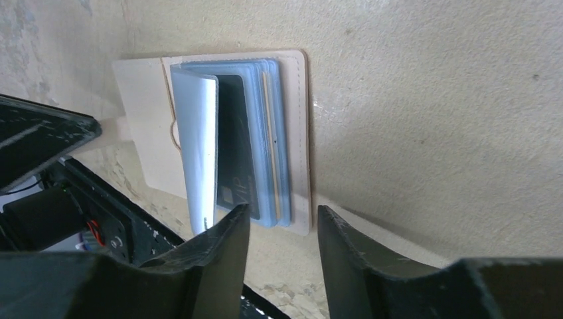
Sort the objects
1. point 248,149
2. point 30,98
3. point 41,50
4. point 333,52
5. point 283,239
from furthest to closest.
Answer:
point 30,98 → point 41,50 → point 283,239 → point 248,149 → point 333,52

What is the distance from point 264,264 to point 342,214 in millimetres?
87

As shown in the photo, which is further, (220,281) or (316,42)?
(316,42)

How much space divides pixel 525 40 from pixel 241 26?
4.72 inches

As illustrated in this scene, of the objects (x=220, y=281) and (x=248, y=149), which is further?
(x=248, y=149)

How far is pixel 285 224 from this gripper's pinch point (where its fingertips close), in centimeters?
2.7

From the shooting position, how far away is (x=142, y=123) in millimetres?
221

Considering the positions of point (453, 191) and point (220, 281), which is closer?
point (220, 281)

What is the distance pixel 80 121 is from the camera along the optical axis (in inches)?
7.92

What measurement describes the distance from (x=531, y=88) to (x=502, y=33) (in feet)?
0.069

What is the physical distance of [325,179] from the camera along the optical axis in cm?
15.6

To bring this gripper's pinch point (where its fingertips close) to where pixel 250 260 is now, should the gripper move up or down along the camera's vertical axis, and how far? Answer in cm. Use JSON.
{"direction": "down", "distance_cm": 4.9}

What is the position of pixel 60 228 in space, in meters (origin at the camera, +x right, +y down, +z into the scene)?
(-0.255, 0.073, 0.321)

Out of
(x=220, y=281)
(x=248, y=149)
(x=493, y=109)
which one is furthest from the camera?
(x=248, y=149)

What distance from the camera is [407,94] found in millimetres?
119

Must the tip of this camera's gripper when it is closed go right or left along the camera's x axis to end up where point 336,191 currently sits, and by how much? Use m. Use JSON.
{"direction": "right", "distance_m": 0.028}

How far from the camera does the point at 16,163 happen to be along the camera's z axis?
0.177 metres

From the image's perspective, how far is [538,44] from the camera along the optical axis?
0.092 meters

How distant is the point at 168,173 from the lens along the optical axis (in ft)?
0.744

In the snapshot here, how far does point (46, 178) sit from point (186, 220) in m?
0.269

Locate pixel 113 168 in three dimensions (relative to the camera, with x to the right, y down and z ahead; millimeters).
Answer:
(-176, 5, 291)

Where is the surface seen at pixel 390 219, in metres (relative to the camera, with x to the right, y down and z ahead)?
(0.052, 0.028, 0.145)

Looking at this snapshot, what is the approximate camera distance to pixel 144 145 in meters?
0.230

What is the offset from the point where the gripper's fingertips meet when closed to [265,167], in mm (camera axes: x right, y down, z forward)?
(-10, -24, 5)

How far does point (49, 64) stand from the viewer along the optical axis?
0.924 feet

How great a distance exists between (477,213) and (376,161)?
0.047m

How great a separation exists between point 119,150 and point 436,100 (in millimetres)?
268
